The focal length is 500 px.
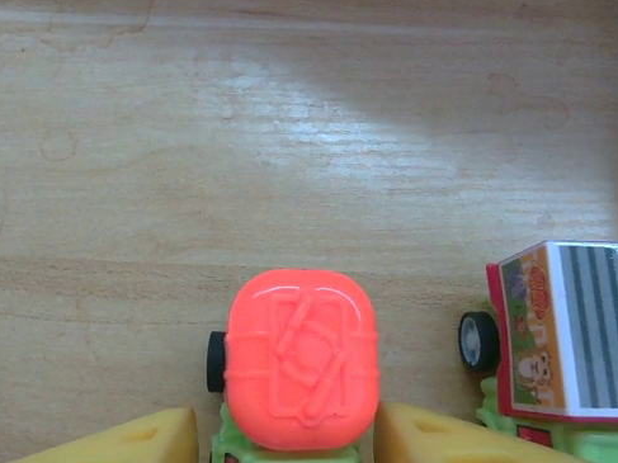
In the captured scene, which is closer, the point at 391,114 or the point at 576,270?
the point at 576,270

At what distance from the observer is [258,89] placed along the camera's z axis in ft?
0.43

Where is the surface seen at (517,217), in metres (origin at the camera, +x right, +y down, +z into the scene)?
(0.052, -0.003, 0.126)

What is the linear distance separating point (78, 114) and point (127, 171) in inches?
0.86

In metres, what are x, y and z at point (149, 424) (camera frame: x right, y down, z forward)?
(-0.027, 0.032, 0.080)

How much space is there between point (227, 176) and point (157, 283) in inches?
1.25

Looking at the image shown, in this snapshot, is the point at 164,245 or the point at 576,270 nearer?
the point at 576,270

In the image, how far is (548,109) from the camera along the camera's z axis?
13.6 cm

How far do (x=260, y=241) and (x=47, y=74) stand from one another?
7.5cm

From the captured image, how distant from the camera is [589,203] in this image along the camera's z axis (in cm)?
12.8

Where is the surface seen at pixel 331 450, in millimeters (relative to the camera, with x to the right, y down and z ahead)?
(4, 36, 81)

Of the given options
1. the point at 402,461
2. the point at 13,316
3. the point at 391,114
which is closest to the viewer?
the point at 402,461

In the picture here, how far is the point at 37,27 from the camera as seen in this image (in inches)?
5.30

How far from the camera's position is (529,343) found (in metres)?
0.09

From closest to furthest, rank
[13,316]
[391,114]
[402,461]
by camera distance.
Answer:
[402,461], [13,316], [391,114]

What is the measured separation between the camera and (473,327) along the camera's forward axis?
11.0cm

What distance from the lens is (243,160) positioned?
12.6cm

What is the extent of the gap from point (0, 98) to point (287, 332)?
10.6cm

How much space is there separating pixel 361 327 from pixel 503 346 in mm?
36

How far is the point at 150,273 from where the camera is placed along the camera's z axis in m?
0.12

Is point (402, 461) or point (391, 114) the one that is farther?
point (391, 114)

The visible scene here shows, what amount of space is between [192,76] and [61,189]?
1.78 inches

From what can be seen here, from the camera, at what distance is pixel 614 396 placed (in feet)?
0.26
